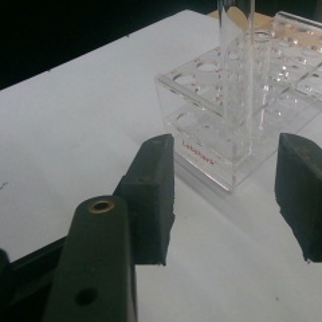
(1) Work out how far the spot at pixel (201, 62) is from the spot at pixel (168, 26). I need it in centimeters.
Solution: About 25.7 cm.
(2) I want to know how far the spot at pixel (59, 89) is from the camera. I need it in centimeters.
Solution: Looks like 36.2 cm.
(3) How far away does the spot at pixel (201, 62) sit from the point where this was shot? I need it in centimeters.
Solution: It's 23.1 cm away.
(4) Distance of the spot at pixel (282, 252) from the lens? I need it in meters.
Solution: Somewhere near 0.186 m.
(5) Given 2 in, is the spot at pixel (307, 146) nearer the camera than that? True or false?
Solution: False
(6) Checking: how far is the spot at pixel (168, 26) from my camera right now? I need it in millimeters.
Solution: Roughly 452 mm.
